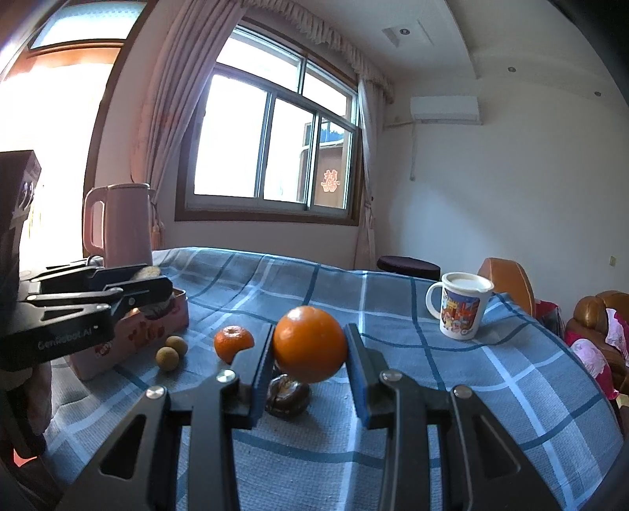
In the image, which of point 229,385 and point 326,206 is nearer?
point 229,385

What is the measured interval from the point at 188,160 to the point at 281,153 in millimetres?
822

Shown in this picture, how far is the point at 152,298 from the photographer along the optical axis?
0.14m

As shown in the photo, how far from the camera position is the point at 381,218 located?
2655 millimetres

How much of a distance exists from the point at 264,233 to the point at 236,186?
38.7 centimetres

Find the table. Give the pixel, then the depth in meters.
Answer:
[491,393], 0.190 meters

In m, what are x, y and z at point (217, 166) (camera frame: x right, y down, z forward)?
(-0.576, -0.663, 1.379)

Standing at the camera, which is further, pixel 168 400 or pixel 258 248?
pixel 258 248

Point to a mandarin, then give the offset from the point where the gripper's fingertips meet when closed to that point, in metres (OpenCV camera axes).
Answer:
[233, 343], offset (-0.080, 0.043, 0.112)

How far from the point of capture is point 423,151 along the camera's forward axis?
2.17 metres

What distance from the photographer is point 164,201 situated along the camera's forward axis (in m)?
1.09

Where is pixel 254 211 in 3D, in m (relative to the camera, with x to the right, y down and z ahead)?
(-0.354, -0.386, 1.563)

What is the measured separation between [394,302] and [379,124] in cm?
257.1

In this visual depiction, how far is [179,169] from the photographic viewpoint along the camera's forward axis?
110.8 centimetres

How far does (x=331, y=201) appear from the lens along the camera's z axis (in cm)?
236.2

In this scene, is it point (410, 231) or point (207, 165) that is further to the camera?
point (410, 231)

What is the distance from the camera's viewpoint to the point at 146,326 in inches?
9.44

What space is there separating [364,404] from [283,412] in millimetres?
136

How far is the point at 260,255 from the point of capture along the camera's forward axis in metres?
0.56
